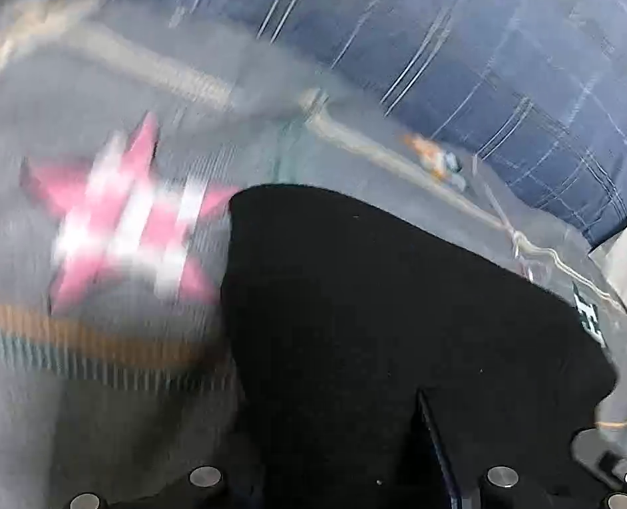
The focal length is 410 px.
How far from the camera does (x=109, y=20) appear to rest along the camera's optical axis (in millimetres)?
265

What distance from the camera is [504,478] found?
0.224ft

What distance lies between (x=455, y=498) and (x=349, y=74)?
435 mm

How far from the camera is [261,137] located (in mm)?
259

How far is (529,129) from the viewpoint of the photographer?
49.0 centimetres

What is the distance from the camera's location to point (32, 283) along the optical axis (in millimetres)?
130

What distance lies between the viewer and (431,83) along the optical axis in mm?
436

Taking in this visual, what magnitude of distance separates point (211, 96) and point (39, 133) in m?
0.122

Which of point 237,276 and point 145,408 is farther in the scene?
point 237,276

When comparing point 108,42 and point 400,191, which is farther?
point 400,191

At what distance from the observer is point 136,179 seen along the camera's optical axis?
7.39 inches

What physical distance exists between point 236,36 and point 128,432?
1.144 ft

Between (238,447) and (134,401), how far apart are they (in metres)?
0.064

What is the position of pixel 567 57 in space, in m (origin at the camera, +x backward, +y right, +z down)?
(-0.427, 0.330, -0.280)

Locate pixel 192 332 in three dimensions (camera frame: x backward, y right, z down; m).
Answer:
(-0.157, -0.049, 0.030)

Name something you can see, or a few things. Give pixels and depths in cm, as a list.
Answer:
- blue pillow (423, 35): 39.3 cm
- pink star (130, 221): 17.3 cm

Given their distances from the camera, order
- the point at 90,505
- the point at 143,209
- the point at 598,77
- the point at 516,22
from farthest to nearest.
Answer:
the point at 598,77, the point at 516,22, the point at 143,209, the point at 90,505

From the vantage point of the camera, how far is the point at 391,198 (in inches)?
12.04
